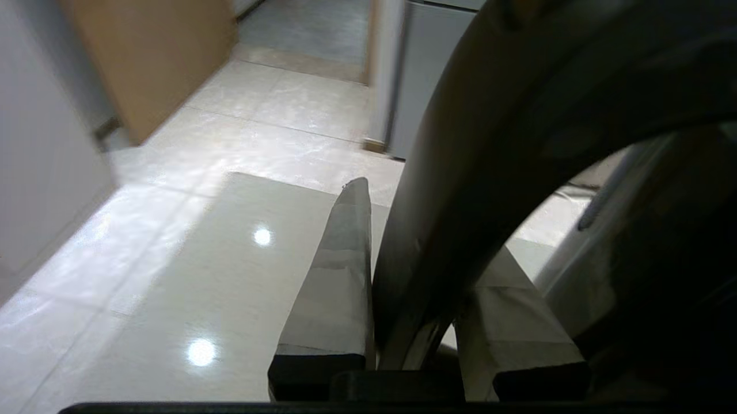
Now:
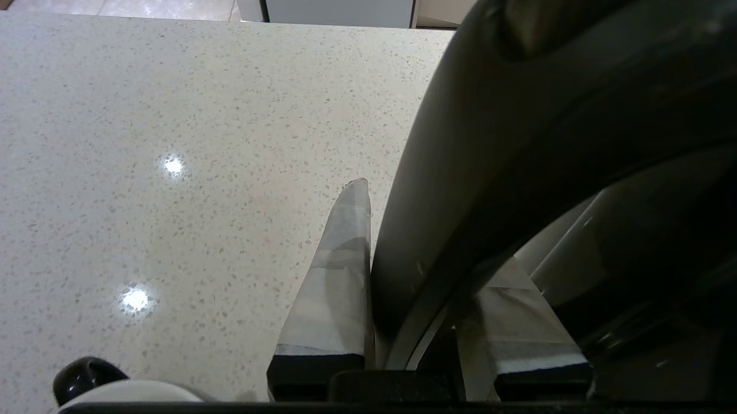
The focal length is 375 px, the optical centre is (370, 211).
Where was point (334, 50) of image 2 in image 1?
[526, 249]
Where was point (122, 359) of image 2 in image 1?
out of view
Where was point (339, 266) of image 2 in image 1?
on the gripper
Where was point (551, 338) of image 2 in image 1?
on the gripper
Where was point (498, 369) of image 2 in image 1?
on the gripper
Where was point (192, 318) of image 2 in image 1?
out of view
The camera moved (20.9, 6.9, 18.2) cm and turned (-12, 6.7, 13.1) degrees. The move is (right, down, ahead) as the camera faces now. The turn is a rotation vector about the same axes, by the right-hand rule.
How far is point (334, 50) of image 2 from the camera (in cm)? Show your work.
Match in image 1: (526, 249)
Lens distortion: small
Without the rotation = (526, 249) rotated by (12, -6.7, -13.1) degrees = (474, 140)
Shift in x = 474 - 334 = 140 px
Pixels from centre = 474 - 370 = 104 px
Depth = (focal length · move right - pixels from centre · move ahead) / shift = (375 · 20.9 - 104 · 18.2) / 140 = (7837.5 - 1892.8) / 140 = 5944.7 / 140 = 42.5 cm
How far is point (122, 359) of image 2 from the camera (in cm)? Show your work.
Match in image 1: out of view, so can't triangulate
Depth by eye ≈ 25.0 cm
